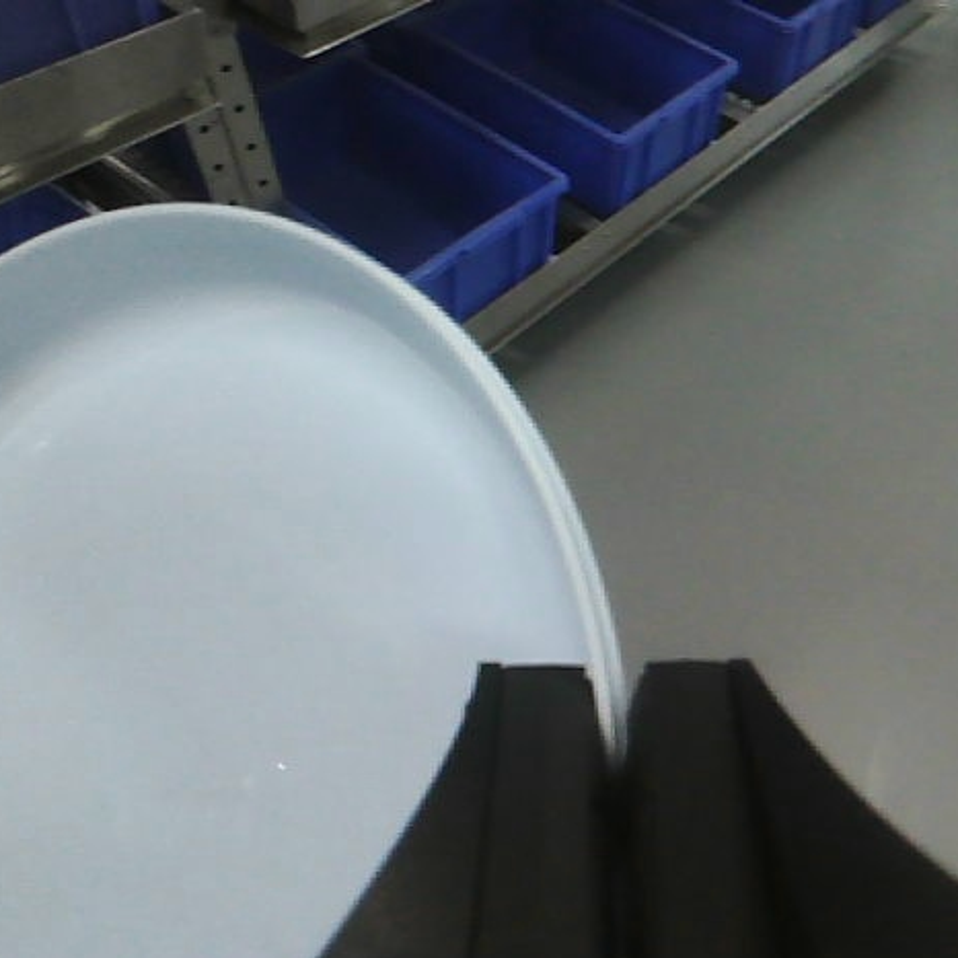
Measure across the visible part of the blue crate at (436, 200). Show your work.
Physical size ≈ 45.2 cm
Edges: (266, 94), (538, 264)
Size in the image = √((538 - 266)² + (264 - 94)²) = 321 px
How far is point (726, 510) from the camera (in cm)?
153.3
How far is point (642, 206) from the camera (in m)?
1.757
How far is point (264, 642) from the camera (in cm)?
18.5
